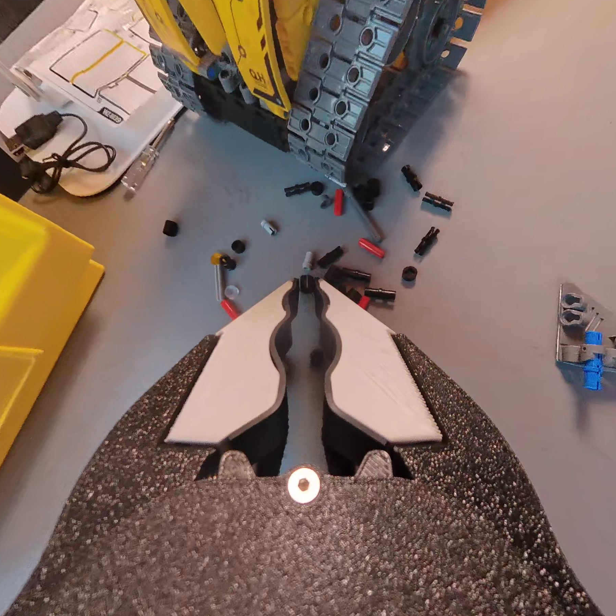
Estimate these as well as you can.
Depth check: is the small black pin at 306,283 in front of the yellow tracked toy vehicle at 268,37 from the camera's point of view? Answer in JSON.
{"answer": false}
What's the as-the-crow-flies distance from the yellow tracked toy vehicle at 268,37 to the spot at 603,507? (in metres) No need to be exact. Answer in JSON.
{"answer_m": 0.22}
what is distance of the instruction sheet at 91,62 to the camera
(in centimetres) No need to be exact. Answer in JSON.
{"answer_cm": 21}
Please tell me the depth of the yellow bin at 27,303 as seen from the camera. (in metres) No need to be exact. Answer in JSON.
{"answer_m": 0.14}
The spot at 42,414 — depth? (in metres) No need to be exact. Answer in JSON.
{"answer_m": 0.17}
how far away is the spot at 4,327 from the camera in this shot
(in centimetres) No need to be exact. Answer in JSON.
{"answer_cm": 13}
